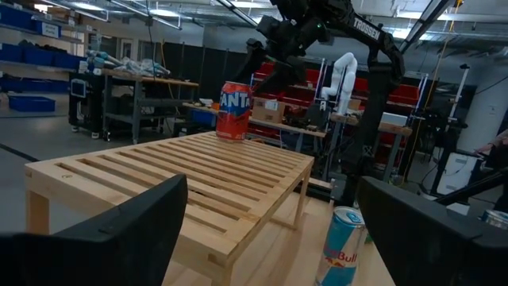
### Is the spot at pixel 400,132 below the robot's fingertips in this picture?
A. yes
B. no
B. no

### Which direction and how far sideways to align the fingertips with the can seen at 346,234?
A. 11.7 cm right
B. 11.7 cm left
A. 11.7 cm right

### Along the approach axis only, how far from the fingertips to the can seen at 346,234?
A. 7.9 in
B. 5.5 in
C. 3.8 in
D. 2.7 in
A. 7.9 in

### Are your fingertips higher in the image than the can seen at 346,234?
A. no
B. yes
B. yes

